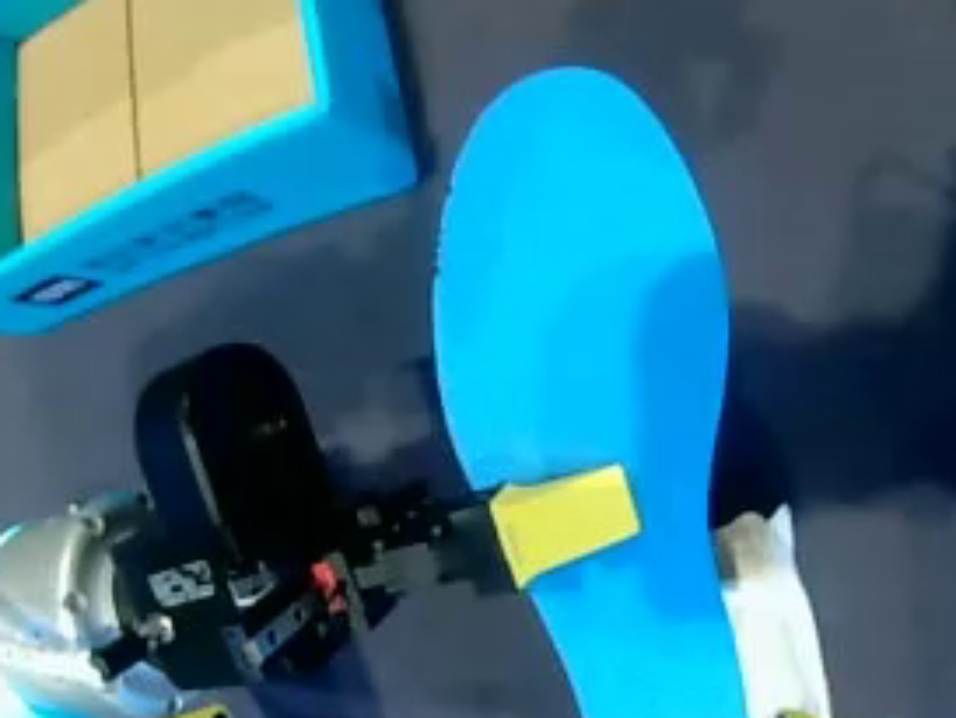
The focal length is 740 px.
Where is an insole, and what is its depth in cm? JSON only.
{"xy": [590, 401], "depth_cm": 21.4}
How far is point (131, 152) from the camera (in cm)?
49.1
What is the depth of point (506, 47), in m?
0.43
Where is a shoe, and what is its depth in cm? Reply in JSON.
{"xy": [768, 632], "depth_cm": 37.2}
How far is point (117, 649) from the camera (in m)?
0.21
